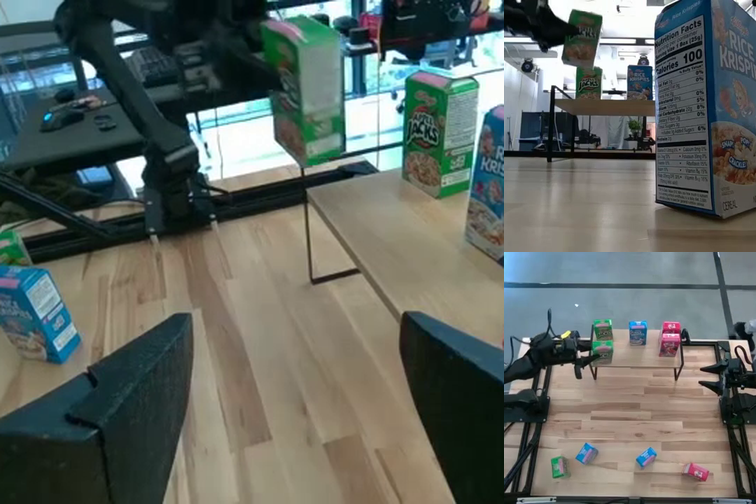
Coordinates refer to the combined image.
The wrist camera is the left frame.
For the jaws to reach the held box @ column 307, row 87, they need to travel 0.030 m to the right, 0.052 m up and 0.325 m forward.
